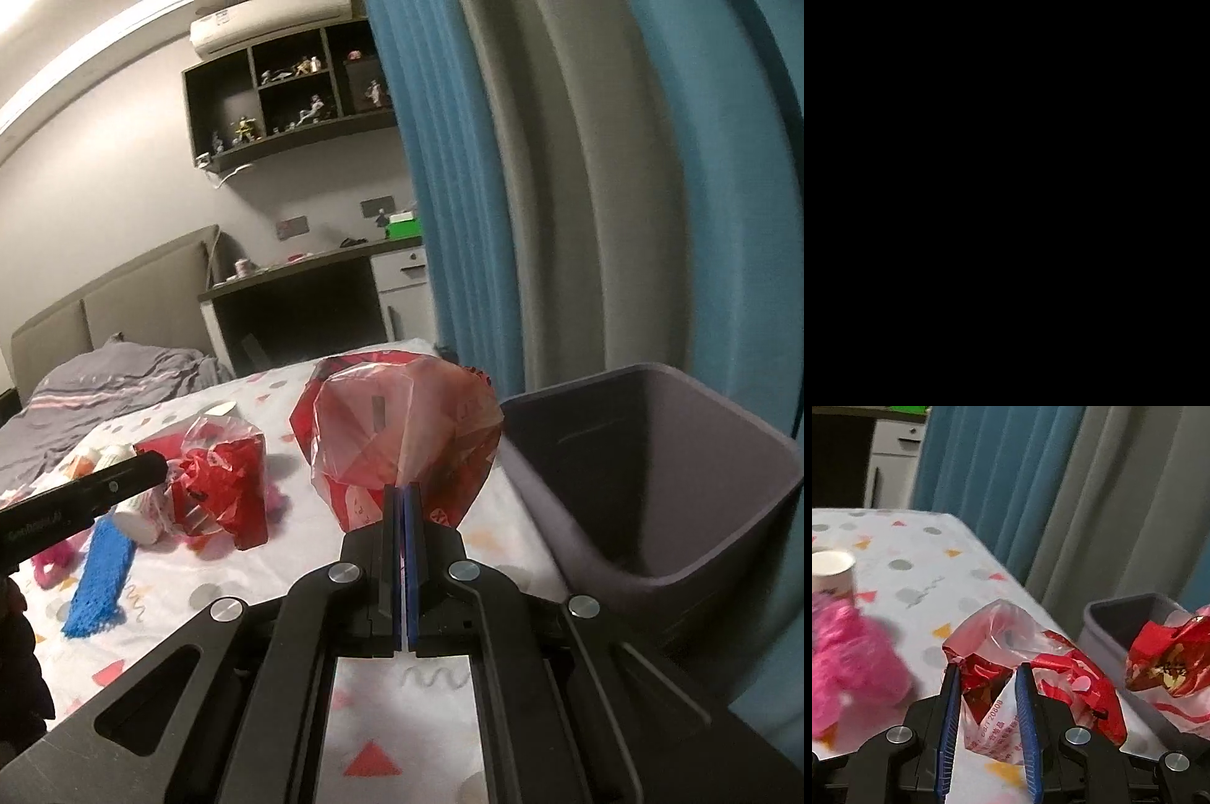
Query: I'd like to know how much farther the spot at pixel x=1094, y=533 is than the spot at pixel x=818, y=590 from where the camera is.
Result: Just about 0.320 m.
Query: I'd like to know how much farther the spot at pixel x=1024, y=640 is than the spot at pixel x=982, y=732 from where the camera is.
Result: Just about 0.022 m.
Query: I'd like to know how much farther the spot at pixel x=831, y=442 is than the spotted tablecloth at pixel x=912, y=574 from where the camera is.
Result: Just about 0.741 m.
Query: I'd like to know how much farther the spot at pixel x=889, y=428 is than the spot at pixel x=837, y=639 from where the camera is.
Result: Just about 0.943 m.
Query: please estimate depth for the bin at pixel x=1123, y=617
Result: 0.462 m or so.
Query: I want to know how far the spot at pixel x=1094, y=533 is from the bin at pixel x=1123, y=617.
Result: Somewhere around 0.169 m.
